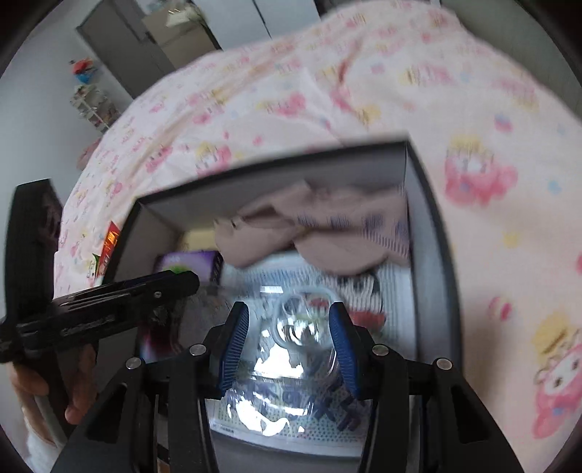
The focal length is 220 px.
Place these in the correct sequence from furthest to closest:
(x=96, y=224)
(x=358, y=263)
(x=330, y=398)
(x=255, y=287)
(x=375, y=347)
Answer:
(x=96, y=224), (x=255, y=287), (x=358, y=263), (x=330, y=398), (x=375, y=347)

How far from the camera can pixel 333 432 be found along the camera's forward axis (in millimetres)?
114

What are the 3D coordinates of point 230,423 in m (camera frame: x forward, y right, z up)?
(0.140, -0.049, -0.145)

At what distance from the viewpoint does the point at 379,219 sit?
0.166m

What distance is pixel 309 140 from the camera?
0.280 meters

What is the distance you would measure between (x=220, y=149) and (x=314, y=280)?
291mm

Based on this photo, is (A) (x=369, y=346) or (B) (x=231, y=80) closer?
(A) (x=369, y=346)

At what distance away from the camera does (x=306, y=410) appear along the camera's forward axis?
12.9 cm

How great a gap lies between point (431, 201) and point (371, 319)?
93mm

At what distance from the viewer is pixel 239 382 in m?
0.158

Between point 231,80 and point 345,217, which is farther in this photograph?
point 231,80

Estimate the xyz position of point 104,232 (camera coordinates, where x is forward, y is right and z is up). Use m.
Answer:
(0.396, -0.433, 0.037)

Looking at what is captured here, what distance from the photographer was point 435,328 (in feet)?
0.352

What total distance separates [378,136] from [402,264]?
0.172 metres

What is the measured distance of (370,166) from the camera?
159 mm

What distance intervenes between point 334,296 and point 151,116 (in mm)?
867

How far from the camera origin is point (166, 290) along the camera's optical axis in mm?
155

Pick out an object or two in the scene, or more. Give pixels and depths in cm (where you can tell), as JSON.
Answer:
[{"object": "cartoon sheet", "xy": [364, 291], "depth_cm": 16.2}, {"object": "clear phone case", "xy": [302, 328]}]
